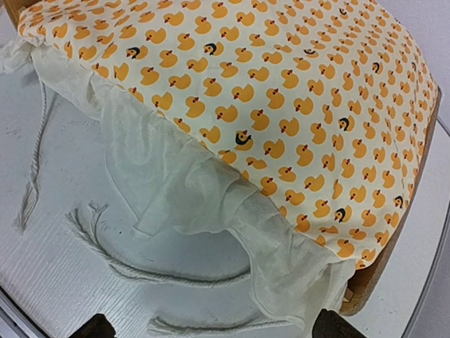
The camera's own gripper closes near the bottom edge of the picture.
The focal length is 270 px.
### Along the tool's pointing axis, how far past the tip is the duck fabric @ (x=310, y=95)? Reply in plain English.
Counting only the direction the gripper points, the duck fabric @ (x=310, y=95) is ahead of the jaw tips by 16 centimetres.

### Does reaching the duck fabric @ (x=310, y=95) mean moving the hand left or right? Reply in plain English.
Horizontally, the duck fabric @ (x=310, y=95) is offset from the gripper to the right.

